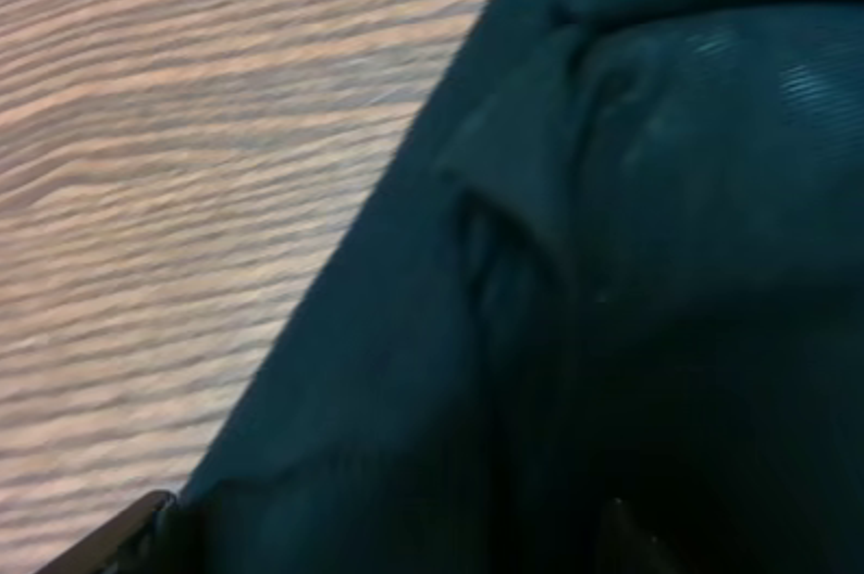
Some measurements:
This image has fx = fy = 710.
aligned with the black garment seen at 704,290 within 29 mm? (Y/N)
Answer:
N.
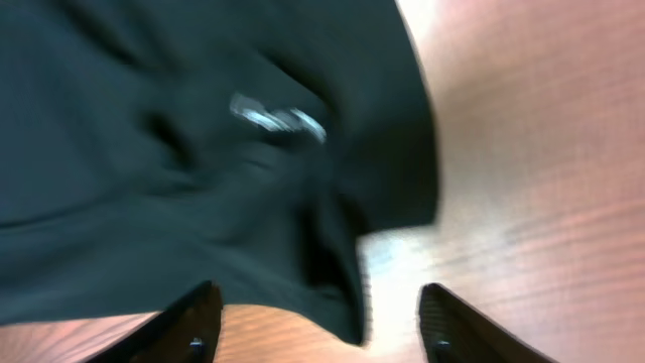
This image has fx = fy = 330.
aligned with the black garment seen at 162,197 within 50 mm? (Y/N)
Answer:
N.
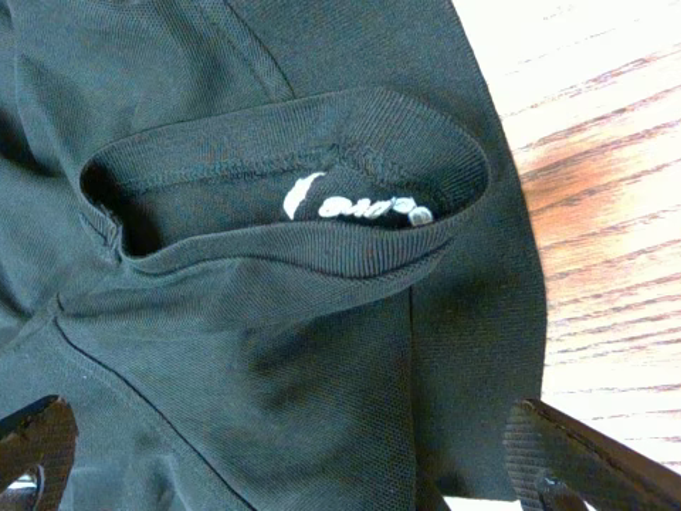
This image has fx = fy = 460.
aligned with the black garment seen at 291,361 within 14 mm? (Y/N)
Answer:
N.
